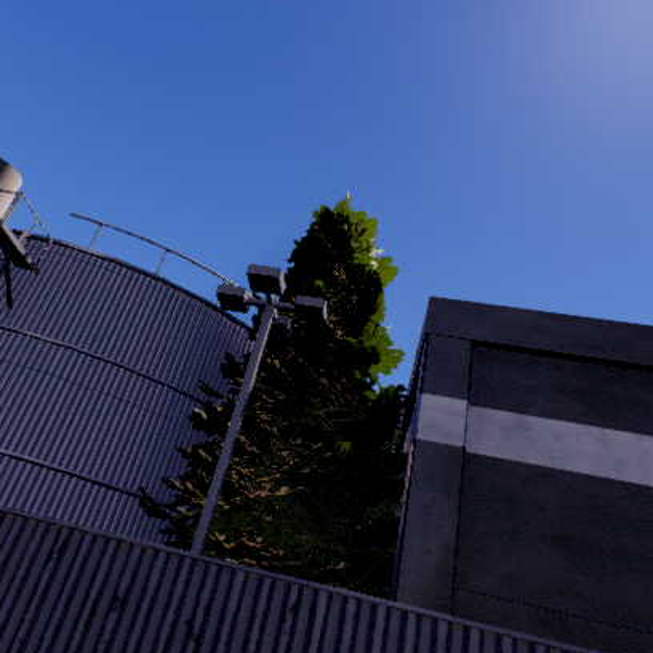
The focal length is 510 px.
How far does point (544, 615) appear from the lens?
871 centimetres

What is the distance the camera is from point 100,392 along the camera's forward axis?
13.3 metres

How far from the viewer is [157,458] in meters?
13.5

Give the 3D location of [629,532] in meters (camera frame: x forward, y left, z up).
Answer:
(9.41, -5.43, -3.75)

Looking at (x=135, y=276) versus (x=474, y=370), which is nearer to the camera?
(x=474, y=370)

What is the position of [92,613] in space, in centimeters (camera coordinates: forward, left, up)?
(475, 231, -284)

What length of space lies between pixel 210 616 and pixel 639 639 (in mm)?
7670

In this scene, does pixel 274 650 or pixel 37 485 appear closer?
pixel 274 650

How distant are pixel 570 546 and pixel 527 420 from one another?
2.44m

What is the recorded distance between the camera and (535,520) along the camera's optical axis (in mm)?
9541

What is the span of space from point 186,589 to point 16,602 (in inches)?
68.8

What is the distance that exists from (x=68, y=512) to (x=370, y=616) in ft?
32.7

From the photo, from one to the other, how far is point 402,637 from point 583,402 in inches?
306

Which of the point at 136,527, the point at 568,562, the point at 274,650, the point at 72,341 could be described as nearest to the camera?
the point at 274,650

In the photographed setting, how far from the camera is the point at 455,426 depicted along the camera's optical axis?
10.3 m

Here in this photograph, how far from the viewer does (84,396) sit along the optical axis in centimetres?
1307

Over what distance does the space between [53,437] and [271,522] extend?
593 cm

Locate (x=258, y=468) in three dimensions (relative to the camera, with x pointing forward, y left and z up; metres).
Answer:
(13.23, 1.82, -3.78)

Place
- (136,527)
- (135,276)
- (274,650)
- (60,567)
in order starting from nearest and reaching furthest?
(274,650) < (60,567) < (136,527) < (135,276)

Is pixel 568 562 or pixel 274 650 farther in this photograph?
pixel 568 562

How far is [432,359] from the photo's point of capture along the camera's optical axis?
36.7 feet

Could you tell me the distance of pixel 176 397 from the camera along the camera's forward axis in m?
14.4

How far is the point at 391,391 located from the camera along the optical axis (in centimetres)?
1355
